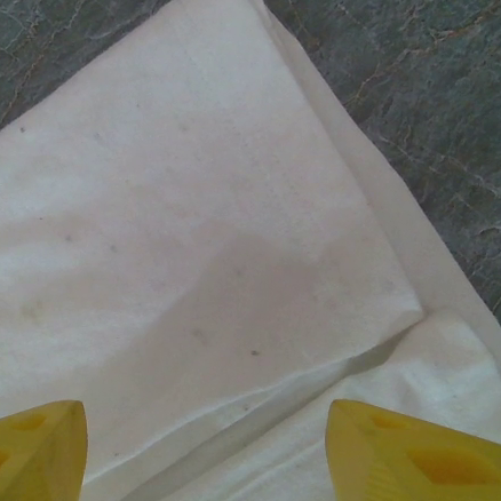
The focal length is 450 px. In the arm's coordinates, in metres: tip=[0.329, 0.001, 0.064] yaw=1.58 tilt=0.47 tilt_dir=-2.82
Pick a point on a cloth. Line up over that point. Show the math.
Cloth: at (183, 249)
Where the gripper would land: (230, 362)
Offset right in the image ≈ -0.016 m
Offset up in the image ≈ 0.035 m
Image right, in the arm's axes = (cos(yaw), sin(yaw)) = (cos(1.58), sin(1.58)) = (-0.009, 1.000)
Image up, in the arm's axes = (-sin(yaw), cos(yaw)) = (-1.000, -0.009)
Move = offset right * image right + offset up * image up = -0.016 * (-0.009, 1.000) + 0.035 * (-1.000, -0.009) = (-0.035, -0.016) m
New position = tip + move = (0.329, 0.001) + (-0.035, -0.016) = (0.294, -0.015) m
Distance to move = sqrt((-0.035)^2 + (-0.016)^2) = 0.038 m
Lined up already (within 0.02 m)? 0.038 >= 0.02, so no
